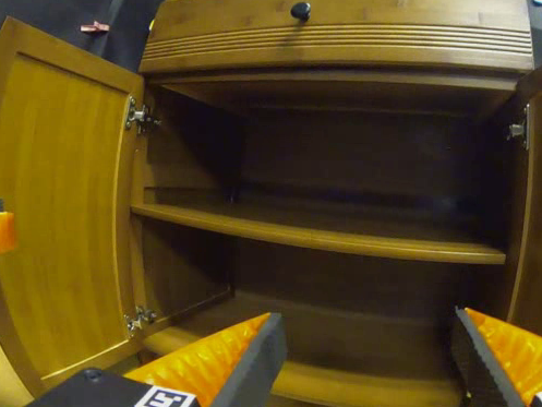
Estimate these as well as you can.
From the viewpoint of this photo, the point at column 291, row 261 is 82.0 cm away.
The distance from the camera to the point at column 306, row 289 is 80.8 cm.
The camera sees the point at column 124, row 192 at a depth of 51.5 cm.
Going straight from the point at column 409, row 174 to the point at column 124, row 192 covers 55.8 cm.
The actual distance between the point at column 265, row 192 and the point at column 306, row 289 is close to 27.7 cm.
The z-distance from the camera to the point at column 190, row 352 is 11.7 cm.
The point at column 357, row 83 appears at a camera distance of 39.8 cm.
